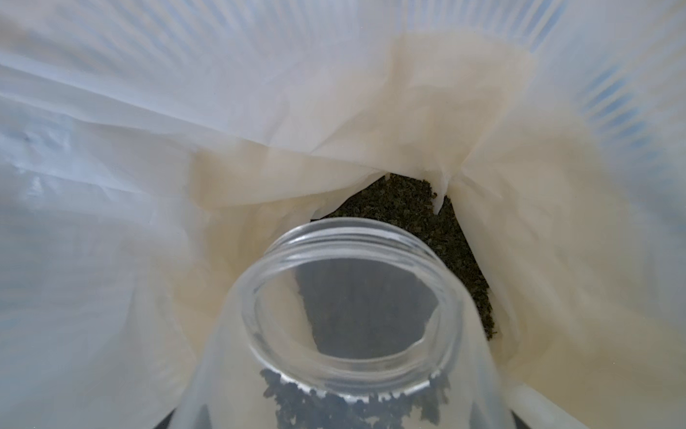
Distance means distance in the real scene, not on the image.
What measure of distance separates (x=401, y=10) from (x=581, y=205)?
12.2 centimetres

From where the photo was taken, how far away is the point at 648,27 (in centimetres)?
10.3

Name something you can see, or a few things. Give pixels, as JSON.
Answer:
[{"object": "clear jar", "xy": [224, 399]}]

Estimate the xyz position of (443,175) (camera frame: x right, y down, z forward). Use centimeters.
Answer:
(9.3, -3.3, 30.4)

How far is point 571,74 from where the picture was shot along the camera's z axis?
0.438 feet

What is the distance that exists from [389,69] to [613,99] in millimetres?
96

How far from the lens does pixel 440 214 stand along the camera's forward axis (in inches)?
12.97

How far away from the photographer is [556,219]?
18.1 cm

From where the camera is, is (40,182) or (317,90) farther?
(317,90)

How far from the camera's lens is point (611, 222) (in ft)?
0.484

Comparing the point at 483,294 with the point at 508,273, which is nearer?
the point at 508,273

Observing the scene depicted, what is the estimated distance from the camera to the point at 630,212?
137 mm

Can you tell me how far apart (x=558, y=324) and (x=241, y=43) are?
236 millimetres

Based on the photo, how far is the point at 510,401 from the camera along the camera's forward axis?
164 millimetres

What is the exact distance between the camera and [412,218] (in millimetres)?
327

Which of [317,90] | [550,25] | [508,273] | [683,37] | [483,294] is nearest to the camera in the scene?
[683,37]

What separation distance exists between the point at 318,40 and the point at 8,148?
0.104m

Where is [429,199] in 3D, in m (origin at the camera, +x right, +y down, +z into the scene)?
(0.088, -0.013, 0.333)
